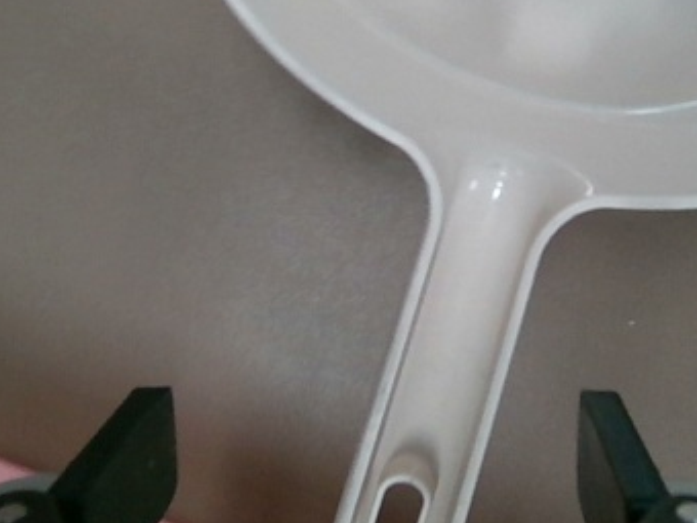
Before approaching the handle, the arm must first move 1.0 inches right and 0.7 inches up.
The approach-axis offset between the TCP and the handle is 1.7 inches.
